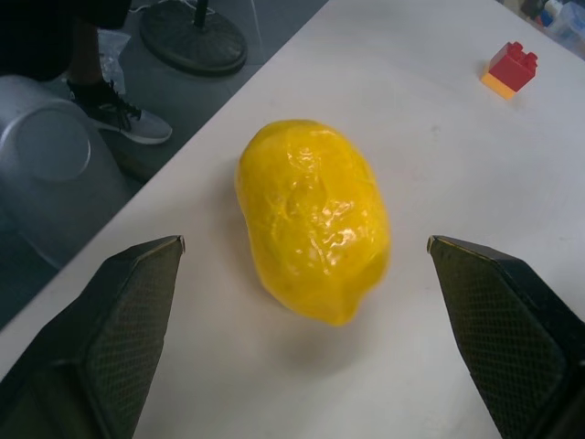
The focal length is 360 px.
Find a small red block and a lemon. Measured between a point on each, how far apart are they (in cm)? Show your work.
Small red block: at (510, 68), depth ≈ 29.9 cm
Lemon: at (313, 220), depth ≈ 11.3 cm
Difference in the image plane ≈ 22.0 cm
Depth difference = 29.9 − 11.3 = 18.6 cm
Total distance = √(difference in the image plane² + depth difference²) = √(22.0² + 18.6²) = 28.8 cm
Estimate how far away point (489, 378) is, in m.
0.075
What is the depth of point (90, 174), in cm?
28.8
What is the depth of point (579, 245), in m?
0.245
